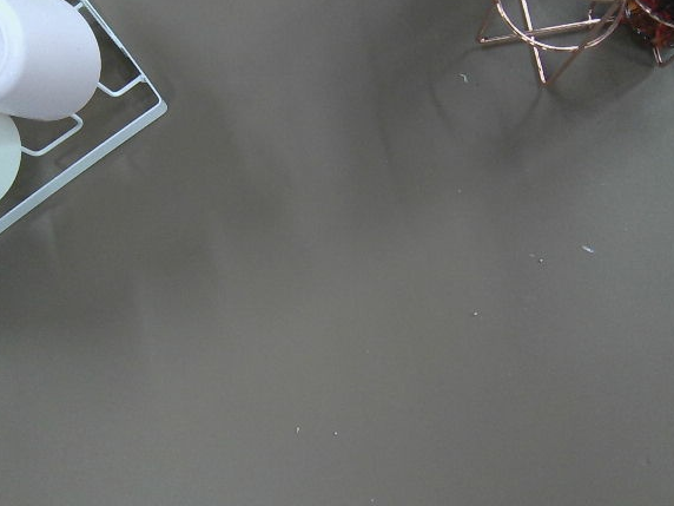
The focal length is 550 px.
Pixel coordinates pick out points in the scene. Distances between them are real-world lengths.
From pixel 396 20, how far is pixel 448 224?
0.163 m

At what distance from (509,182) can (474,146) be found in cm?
3.7

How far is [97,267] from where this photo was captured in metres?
0.405

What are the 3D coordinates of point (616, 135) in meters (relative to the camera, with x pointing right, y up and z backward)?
(0.208, 0.087, -0.410)

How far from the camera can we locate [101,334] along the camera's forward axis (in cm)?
39.8

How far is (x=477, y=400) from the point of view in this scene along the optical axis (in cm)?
38.6

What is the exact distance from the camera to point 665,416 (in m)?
0.382

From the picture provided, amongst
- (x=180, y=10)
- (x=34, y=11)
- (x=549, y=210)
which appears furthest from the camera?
(x=180, y=10)

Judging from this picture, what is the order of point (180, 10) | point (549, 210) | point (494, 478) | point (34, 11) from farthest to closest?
1. point (180, 10)
2. point (549, 210)
3. point (494, 478)
4. point (34, 11)

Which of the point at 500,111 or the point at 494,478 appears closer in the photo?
the point at 494,478

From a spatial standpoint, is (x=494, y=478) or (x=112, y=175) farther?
(x=112, y=175)

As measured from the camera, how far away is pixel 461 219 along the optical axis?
1.325 ft

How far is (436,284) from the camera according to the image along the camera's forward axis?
1.305 ft

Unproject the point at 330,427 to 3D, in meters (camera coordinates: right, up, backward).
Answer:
(-0.005, -0.124, -0.386)

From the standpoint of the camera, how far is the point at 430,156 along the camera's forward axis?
1.347ft

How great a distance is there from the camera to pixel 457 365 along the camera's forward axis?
39.0 centimetres

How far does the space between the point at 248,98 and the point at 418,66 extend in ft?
0.433

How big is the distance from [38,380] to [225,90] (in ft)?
0.837

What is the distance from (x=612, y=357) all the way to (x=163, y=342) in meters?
0.321

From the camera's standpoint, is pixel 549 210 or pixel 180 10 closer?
pixel 549 210

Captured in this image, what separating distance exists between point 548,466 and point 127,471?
29.6 centimetres

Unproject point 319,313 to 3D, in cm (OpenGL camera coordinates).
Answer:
(-1.2, -4.4, -39.7)

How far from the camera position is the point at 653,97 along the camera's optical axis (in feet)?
1.356
